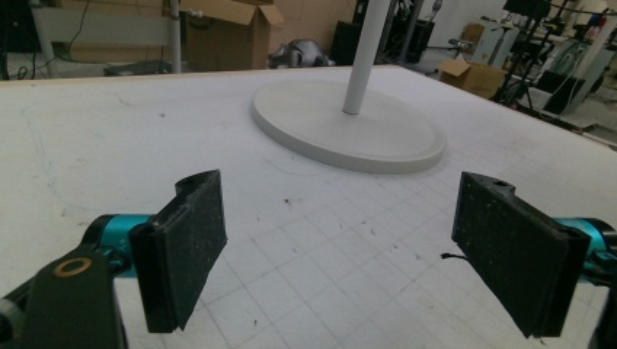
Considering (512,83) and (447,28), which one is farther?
(447,28)

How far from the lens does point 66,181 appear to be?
19.2 cm

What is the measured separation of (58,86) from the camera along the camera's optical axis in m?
0.30

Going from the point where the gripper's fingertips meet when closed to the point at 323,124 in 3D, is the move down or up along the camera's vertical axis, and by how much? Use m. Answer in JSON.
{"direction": "up", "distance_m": 0.056}

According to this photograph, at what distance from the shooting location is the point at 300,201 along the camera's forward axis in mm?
216

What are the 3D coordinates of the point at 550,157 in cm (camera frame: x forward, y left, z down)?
(37.7, -29.1, -2.0)

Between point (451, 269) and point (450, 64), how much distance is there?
2.71 metres

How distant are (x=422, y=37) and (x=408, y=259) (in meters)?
3.88

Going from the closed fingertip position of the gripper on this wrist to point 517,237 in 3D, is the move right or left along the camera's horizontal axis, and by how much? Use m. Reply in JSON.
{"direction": "right", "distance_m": 0.039}

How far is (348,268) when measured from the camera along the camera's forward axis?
0.571 ft

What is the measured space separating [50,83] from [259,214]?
10.36 inches

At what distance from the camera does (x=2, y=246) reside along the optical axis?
147 millimetres

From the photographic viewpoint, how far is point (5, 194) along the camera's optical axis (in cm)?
17.4

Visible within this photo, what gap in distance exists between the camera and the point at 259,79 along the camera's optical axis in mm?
423

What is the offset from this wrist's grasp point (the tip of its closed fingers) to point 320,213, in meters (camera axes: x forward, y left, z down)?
(0.096, 0.002, 0.018)

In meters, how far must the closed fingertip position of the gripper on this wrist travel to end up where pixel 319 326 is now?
0.07

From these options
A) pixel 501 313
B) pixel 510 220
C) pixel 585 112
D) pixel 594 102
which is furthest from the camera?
pixel 594 102

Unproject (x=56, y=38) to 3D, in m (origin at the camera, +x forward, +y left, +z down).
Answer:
(1.441, 1.162, -0.627)

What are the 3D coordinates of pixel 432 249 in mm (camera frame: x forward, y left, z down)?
(200, -79, 47)

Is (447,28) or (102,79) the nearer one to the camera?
(102,79)

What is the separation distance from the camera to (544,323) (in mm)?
67

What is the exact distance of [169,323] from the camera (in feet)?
0.23

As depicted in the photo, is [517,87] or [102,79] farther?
[517,87]

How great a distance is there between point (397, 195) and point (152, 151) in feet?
0.62

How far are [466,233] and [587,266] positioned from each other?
0.101 ft

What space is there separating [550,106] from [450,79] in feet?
3.27

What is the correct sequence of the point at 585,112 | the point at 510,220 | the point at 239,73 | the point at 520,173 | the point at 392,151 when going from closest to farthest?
the point at 510,220
the point at 392,151
the point at 520,173
the point at 239,73
the point at 585,112
